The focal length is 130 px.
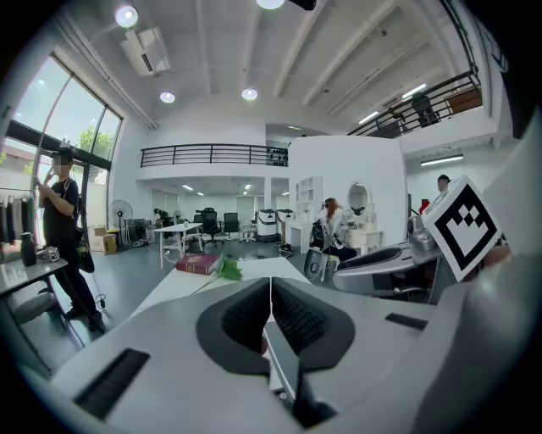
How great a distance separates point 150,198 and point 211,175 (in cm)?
301.7

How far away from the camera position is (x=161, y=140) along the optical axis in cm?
377.2

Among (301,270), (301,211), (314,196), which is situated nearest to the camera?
(301,270)

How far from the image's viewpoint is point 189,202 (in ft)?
23.539

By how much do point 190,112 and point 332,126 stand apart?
22.651ft

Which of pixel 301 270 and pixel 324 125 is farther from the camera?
pixel 324 125

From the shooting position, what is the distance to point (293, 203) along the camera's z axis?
459.4 cm

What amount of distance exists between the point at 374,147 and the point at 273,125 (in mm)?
4869

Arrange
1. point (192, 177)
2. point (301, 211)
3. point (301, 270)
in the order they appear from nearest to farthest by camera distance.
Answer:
point (301, 270)
point (301, 211)
point (192, 177)

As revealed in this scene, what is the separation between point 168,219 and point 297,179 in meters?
5.779

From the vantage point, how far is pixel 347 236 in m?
1.835

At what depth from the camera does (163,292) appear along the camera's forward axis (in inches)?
15.75

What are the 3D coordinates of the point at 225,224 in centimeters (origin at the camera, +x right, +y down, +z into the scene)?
(-145.3, 41.2, 417.7)

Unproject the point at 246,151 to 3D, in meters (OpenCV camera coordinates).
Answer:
(-0.909, -2.406, 4.778)

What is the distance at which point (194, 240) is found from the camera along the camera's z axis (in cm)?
375.5

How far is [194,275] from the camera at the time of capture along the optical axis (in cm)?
57.9

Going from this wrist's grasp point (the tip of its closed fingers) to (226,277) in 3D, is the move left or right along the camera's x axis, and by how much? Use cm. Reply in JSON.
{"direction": "left", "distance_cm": 21.8}

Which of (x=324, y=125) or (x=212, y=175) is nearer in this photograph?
(x=212, y=175)

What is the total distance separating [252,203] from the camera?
8964 mm

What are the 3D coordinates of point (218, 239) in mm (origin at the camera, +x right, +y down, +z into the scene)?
(-1777, 979, 4339)

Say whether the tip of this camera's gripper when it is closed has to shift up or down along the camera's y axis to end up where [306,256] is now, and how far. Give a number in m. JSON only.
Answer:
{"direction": "down", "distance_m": 0.633}

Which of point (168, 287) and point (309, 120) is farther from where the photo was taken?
point (309, 120)

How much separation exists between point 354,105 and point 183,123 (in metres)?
7.857

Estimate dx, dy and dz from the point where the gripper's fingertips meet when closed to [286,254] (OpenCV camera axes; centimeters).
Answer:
(40.0, 93.7, 275.6)

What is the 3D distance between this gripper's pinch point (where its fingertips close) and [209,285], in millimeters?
557

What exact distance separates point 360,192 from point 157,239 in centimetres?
628.6

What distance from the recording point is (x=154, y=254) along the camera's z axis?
262.8cm
